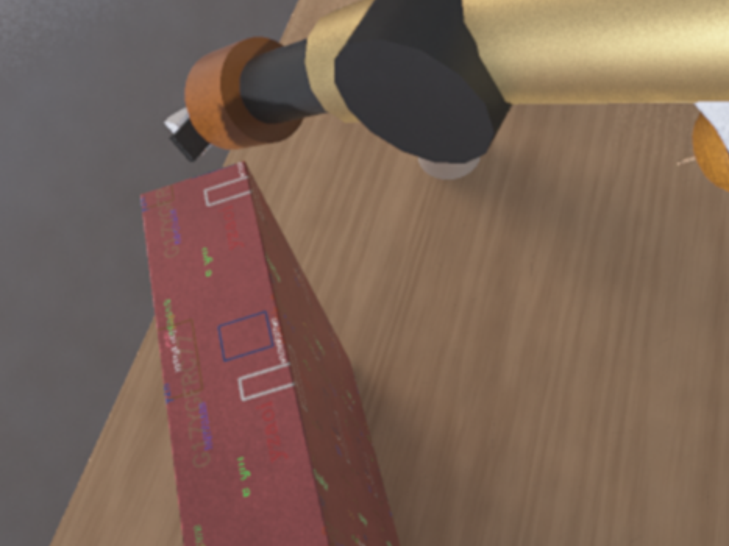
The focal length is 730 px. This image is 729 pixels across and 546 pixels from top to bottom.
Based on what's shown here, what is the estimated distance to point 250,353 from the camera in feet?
1.023

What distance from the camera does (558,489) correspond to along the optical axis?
0.548 m

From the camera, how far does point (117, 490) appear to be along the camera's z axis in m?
0.601

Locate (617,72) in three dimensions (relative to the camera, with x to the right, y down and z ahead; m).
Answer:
(0.086, -0.069, 0.251)

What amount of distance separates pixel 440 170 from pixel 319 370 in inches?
12.94

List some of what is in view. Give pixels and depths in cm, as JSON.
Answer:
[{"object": "box", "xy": [263, 415], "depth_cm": 29.8}]

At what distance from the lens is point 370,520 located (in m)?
0.417

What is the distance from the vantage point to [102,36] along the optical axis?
3.163ft

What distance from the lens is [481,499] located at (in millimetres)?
553

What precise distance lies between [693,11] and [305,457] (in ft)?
0.677

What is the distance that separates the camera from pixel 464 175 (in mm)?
683

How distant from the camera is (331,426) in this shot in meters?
0.376

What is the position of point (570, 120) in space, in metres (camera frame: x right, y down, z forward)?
(0.194, -0.144, 0.692)
